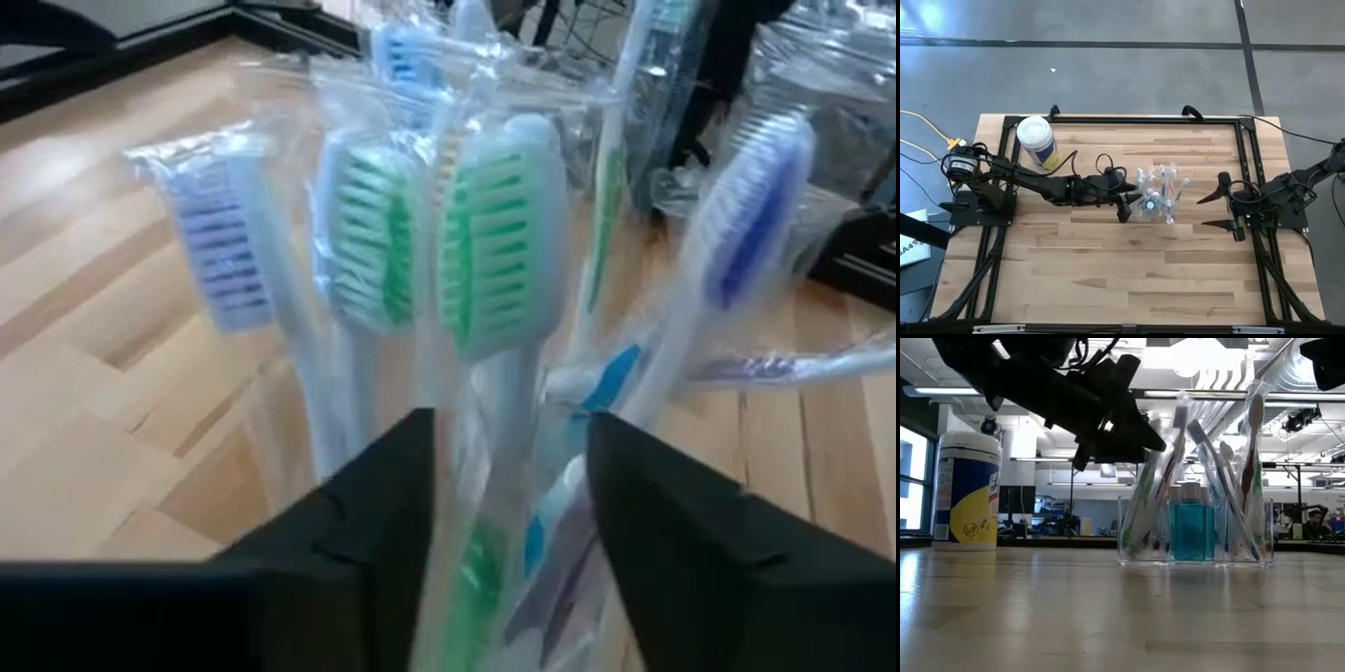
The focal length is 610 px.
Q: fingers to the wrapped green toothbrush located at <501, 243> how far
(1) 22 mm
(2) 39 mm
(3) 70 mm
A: 2
